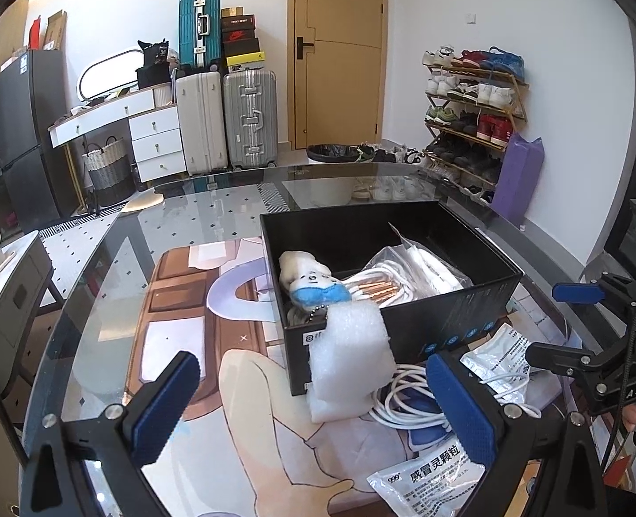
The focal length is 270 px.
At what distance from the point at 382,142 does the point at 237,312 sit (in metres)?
2.63

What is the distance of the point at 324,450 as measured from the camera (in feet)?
0.44

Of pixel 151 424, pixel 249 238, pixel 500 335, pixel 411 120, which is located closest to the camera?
pixel 151 424

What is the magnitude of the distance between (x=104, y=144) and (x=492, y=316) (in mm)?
2470

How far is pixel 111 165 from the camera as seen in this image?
137.9cm

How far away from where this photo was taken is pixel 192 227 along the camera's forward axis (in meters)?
0.35

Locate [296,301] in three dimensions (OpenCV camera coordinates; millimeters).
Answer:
(-13, 25, 159)

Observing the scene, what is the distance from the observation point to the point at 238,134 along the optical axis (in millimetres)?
1615

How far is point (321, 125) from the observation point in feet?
7.42

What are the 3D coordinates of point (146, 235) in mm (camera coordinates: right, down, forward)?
(-247, -37, 335)

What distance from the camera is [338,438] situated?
140 millimetres

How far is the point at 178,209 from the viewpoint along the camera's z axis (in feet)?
1.32

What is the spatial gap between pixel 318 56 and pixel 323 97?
392 mm

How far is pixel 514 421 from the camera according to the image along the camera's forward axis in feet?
0.17

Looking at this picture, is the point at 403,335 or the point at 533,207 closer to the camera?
the point at 403,335

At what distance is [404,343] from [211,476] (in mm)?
147

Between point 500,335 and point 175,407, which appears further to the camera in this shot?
point 500,335

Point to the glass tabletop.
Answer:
[94, 289]
